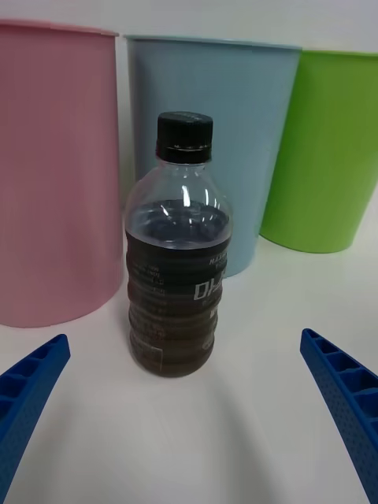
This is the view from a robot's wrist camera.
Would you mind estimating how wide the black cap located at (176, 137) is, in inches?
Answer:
around 1.1 inches
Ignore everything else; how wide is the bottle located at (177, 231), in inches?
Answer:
around 2.4 inches
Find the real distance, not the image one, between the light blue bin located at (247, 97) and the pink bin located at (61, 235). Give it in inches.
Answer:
around 7.2 inches
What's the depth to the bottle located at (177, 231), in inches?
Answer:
around 6.7 inches
